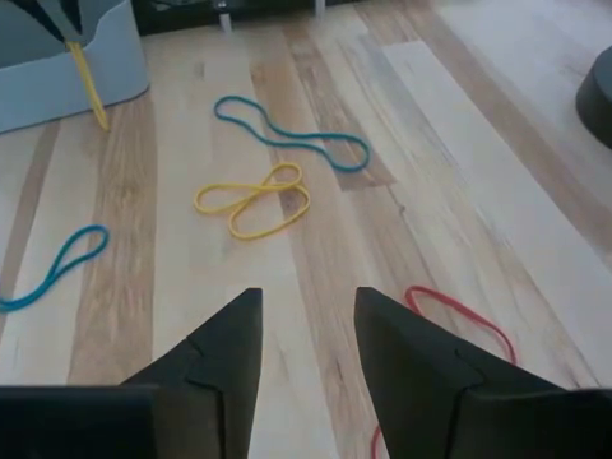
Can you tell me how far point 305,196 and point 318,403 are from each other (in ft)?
0.45

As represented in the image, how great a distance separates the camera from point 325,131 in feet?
1.10

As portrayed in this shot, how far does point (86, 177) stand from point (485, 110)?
12.69 inches

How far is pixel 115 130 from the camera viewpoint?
34.3cm

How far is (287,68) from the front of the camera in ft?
1.30

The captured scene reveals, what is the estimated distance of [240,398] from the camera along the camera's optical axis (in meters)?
0.07

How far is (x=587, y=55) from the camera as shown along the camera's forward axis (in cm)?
39.3

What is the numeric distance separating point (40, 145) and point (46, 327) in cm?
18.2

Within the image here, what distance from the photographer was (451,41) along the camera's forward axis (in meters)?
0.42

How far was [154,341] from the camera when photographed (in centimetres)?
22.3

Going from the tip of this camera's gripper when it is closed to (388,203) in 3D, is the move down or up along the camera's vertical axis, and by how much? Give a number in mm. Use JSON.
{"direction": "up", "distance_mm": 37}

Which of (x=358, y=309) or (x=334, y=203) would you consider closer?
(x=358, y=309)

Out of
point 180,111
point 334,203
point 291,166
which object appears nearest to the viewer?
point 334,203

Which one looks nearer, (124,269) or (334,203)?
(124,269)

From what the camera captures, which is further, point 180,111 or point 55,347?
point 180,111

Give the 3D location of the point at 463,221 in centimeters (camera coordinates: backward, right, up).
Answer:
(-27.4, 10.0, 0.5)

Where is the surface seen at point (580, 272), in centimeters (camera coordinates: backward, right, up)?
(-24.9, 15.6, -2.4)

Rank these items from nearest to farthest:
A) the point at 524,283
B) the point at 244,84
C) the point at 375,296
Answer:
the point at 375,296 < the point at 524,283 < the point at 244,84

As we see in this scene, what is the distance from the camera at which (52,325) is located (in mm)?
229

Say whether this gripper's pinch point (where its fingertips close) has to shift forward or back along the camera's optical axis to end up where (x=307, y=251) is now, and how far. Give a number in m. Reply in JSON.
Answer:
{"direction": "forward", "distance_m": 0.151}

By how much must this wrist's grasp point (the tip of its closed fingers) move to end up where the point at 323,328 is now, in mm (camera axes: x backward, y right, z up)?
(-118, 8, -35)

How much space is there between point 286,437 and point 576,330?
0.16 meters

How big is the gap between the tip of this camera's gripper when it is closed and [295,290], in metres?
0.14

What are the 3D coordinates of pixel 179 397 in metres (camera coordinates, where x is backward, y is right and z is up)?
(-0.040, -0.013, -0.017)

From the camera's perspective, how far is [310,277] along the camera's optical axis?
249 mm

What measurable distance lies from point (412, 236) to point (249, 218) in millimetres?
106

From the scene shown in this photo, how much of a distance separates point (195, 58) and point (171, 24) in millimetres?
76
